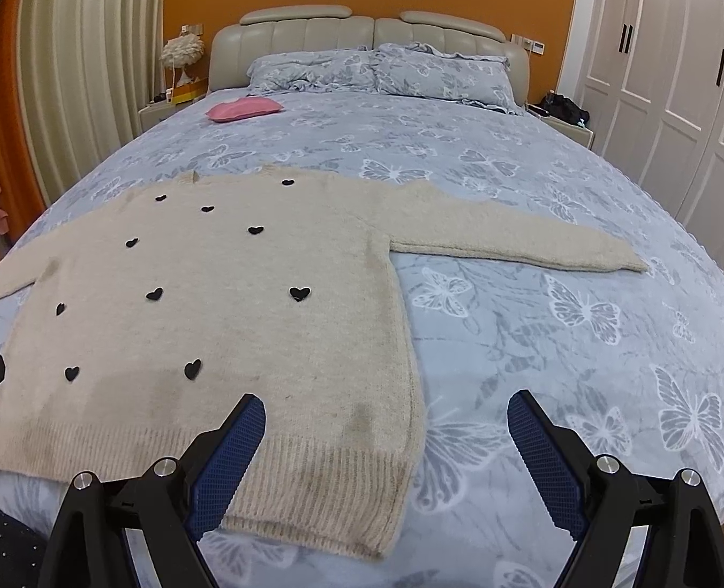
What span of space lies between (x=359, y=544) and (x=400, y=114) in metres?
1.092

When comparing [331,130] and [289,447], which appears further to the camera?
[331,130]

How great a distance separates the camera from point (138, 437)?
200 mm

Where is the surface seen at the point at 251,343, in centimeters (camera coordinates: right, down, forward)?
(-9.4, 4.1, 27.1)

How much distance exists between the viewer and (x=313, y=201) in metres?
0.457

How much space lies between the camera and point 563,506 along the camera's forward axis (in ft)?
0.195

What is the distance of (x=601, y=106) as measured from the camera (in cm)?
149.6

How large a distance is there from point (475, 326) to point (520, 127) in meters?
1.135

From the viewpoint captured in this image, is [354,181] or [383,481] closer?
[383,481]

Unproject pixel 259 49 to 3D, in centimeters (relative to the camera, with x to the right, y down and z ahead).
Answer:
(-57.5, -131.9, 137.0)

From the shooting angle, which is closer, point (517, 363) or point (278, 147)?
point (517, 363)

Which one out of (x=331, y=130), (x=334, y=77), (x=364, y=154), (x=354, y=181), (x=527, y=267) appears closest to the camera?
(x=527, y=267)

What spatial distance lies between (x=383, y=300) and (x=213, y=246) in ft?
0.709

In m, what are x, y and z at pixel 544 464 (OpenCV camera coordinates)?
(0.050, 0.047, 0.073)

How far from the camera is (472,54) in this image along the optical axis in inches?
55.13

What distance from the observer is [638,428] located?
8.22 inches

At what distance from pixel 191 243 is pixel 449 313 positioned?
1.037 ft

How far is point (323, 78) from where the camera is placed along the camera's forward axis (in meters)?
1.253

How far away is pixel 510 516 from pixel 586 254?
1.255 ft

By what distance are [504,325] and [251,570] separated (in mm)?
300

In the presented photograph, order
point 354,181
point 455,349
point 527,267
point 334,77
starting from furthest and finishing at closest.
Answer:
point 334,77
point 354,181
point 527,267
point 455,349

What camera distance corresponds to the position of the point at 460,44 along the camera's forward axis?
1.395m

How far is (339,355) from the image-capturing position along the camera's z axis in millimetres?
269
